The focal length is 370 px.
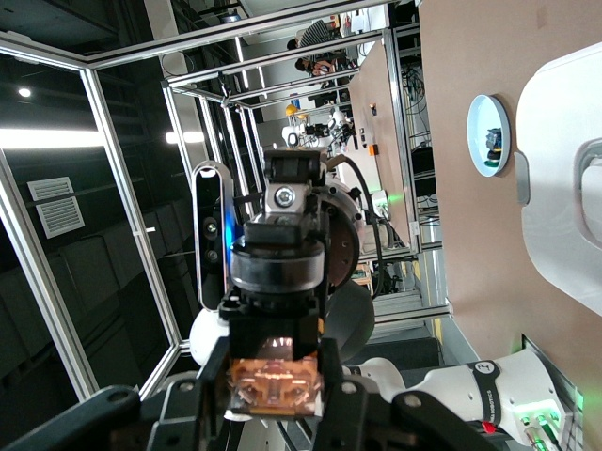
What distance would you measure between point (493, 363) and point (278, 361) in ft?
2.687

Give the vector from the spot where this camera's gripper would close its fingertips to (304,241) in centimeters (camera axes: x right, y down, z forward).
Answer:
(1.1, -5.4, -2.7)

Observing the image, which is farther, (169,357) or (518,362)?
(169,357)

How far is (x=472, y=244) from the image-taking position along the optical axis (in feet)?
3.549

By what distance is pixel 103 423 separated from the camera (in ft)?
0.325

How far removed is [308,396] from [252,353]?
0.084ft

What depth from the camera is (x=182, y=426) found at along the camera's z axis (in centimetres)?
9.2

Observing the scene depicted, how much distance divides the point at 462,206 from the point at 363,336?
2.697 feet

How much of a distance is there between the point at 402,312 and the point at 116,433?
4.569 ft

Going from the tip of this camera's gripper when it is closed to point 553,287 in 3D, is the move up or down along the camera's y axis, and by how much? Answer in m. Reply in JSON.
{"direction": "down", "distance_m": 0.055}

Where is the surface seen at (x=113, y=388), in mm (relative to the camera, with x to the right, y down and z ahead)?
(-60, 51, 114)

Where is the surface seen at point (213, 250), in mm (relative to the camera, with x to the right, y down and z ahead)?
(-69, 18, 278)

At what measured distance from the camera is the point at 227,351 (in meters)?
0.146

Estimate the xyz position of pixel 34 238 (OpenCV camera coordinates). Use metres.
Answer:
(-0.791, 0.033, 1.060)

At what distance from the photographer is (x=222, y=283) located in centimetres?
28.7

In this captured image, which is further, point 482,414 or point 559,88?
point 482,414

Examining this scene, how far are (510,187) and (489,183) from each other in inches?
4.09

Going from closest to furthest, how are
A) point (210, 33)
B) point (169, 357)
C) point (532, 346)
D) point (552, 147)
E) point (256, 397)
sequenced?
point (256, 397)
point (552, 147)
point (532, 346)
point (210, 33)
point (169, 357)

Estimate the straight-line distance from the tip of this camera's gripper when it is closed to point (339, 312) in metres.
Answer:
0.255

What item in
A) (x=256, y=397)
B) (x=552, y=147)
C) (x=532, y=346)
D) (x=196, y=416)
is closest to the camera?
(x=196, y=416)

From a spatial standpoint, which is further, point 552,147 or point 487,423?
point 487,423

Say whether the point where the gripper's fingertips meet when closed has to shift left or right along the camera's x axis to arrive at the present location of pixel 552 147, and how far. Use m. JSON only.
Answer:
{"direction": "right", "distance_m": 0.256}

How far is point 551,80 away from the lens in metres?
0.339

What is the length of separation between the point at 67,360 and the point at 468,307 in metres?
1.291

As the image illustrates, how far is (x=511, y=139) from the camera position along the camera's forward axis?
2.432 ft

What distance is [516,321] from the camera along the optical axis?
86.1 cm

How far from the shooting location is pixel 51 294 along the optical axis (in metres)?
1.076
